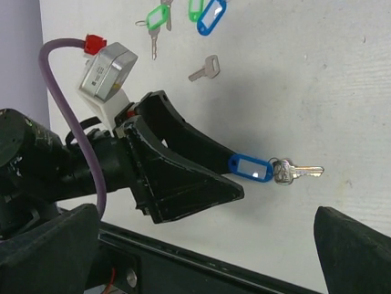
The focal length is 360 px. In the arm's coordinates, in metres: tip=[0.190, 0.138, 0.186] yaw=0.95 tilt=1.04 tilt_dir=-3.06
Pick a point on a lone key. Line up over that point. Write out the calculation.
Lone key: pixel (205, 68)
Going straight down, the gripper lands at: (386, 166)
Gap right in the picture ≈ -0.208 m
Gap up in the picture ≈ 0.090 m
Picture right, in the arm's axes = (cos(yaw), sin(yaw)) = (cos(0.95), sin(0.95)) = (0.582, 0.813)
Picture up, in the arm's axes = (-sin(yaw), cos(yaw)) = (-0.813, 0.582)
Move = gap right × picture right + gap up × picture up = -0.208 × (0.582, 0.813) + 0.090 × (-0.813, 0.582) = (-0.194, -0.117) m
Target = tip + move = (0.190, 0.138) + (-0.194, -0.117) = (-0.004, 0.021) m
Distance to move = √((-0.194)² + (-0.117)²) = 0.227 m
Lined up before moving (within 0.02 m)? 0.227 ≥ 0.02, so no
